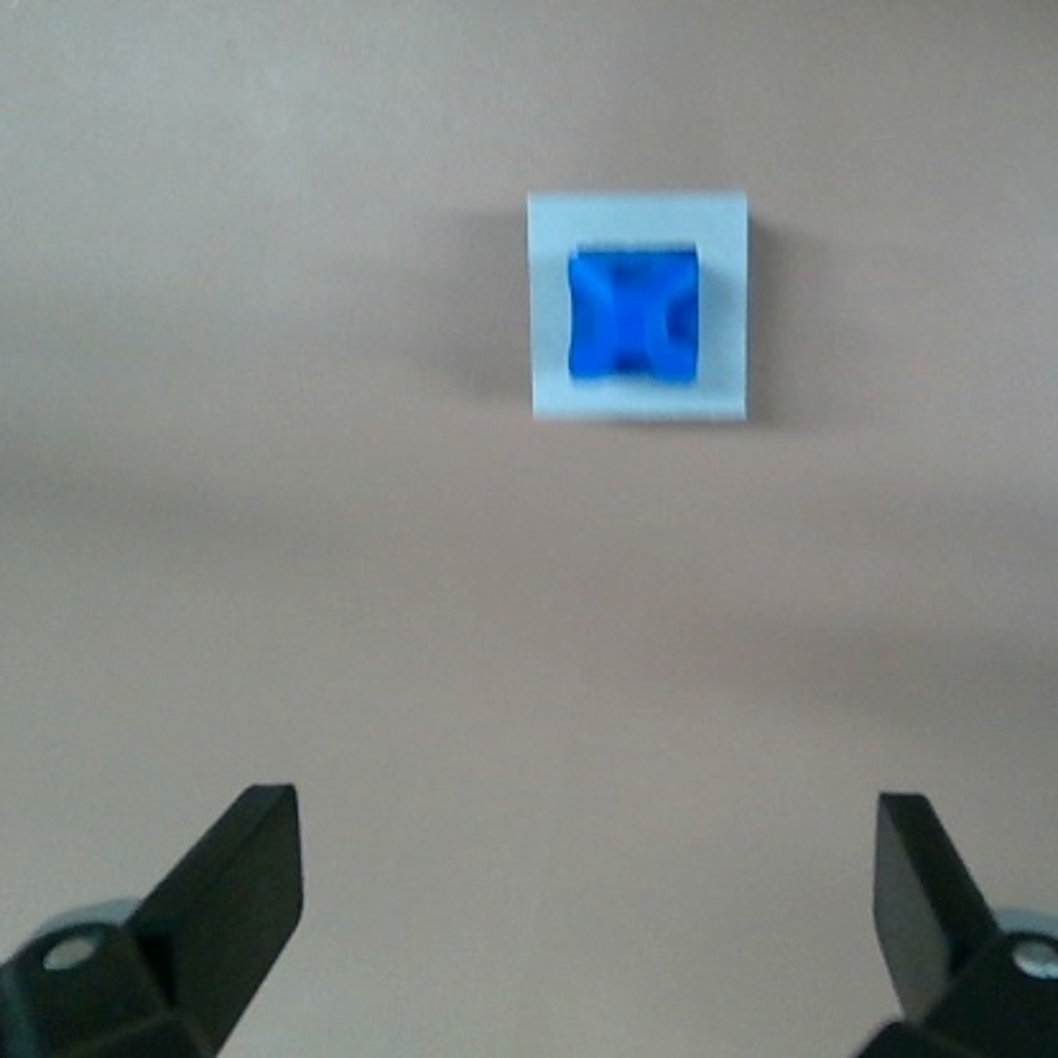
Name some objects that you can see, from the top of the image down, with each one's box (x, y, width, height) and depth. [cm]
light blue square block: [528, 191, 222, 230]; 41.1 cm
blue block: [569, 247, 130, 138]; 40.3 cm

